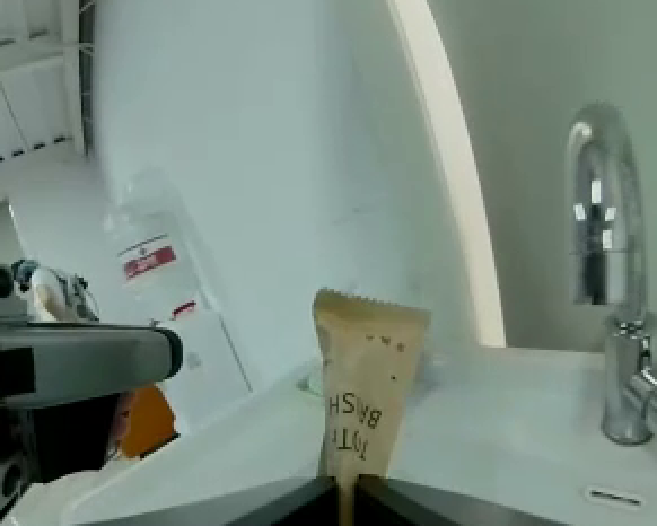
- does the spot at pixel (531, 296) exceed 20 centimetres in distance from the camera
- yes
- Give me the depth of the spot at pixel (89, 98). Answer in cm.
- 266.8 centimetres
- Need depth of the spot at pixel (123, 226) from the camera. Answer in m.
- 1.161 metres
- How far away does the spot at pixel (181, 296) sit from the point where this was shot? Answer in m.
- 1.245 metres
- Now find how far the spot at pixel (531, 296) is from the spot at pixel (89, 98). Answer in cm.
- 366.0 centimetres
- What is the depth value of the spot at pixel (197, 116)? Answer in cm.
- 81.6 centimetres
